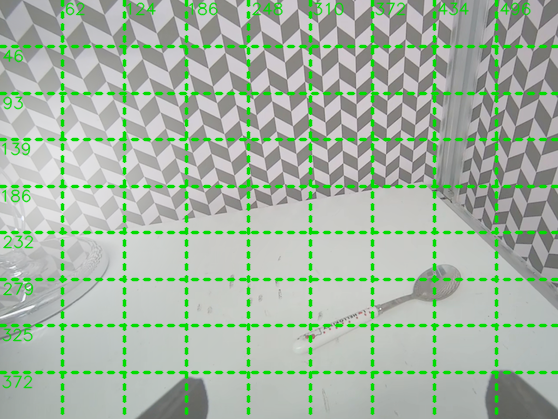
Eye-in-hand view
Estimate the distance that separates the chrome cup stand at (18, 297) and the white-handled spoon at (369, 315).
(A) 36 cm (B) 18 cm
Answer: A
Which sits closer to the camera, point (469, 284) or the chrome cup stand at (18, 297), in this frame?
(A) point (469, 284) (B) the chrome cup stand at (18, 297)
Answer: A
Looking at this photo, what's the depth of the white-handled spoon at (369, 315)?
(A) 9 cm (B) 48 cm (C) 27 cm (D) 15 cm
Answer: C
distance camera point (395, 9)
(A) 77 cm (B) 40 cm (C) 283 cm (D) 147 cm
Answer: B
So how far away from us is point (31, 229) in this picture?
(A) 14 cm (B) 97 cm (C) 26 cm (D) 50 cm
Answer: D
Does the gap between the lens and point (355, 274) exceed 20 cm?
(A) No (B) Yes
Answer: B
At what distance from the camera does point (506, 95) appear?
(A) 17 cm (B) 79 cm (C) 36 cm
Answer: C
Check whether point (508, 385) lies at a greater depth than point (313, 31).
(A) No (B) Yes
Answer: A
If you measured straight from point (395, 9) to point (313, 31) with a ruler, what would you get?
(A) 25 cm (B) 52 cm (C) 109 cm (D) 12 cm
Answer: D
